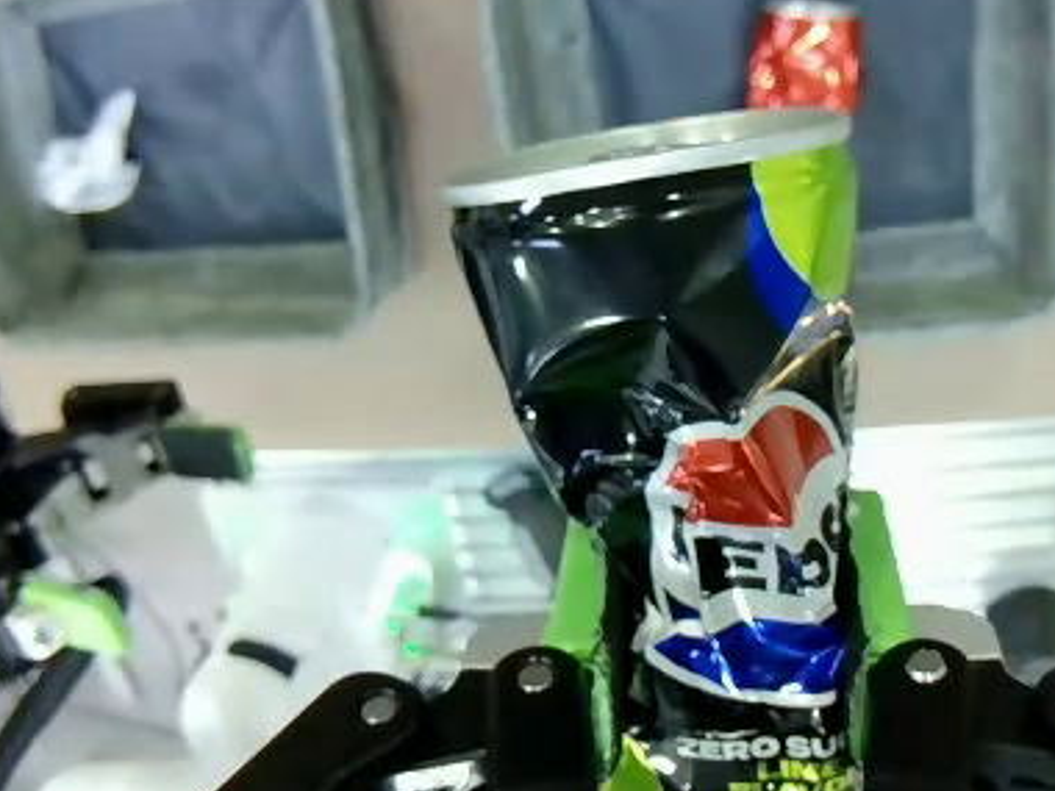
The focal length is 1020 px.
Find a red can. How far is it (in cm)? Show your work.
Pixel: (806, 62)
Opposite edges: (753, 51), (858, 57)
Span in the image = √((858 - 753)² + (57 - 51)²) = 105 px
Actual span ≈ 5.3 cm
Distance from the camera = focal length × actual span / span in the image = 1020 × 5.3 / 105 = 51.5 cm
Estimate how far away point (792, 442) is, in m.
0.118
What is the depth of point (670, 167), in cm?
11.3
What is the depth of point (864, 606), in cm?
11.6
